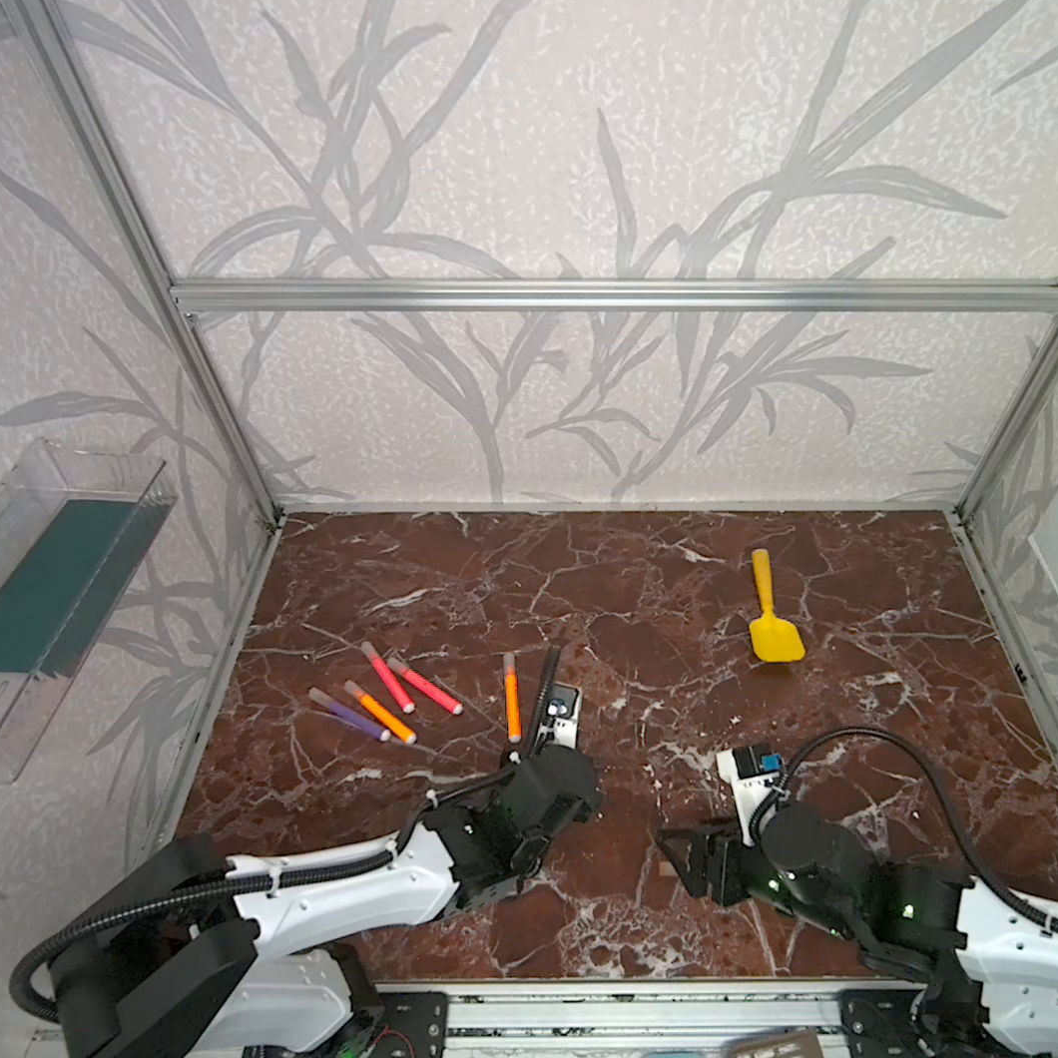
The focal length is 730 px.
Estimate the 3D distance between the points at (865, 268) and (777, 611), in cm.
48.5
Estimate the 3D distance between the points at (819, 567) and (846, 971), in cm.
58.4
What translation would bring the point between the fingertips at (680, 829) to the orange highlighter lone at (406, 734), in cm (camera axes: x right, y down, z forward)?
-33.7, -6.4, 17.7
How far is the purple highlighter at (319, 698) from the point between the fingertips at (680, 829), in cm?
52.1
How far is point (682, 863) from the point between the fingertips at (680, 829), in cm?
6.0
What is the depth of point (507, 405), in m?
1.128
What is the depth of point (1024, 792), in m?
0.926
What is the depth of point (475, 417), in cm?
114.5
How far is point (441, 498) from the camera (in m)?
1.270
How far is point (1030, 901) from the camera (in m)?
0.543
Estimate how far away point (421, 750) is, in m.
0.965
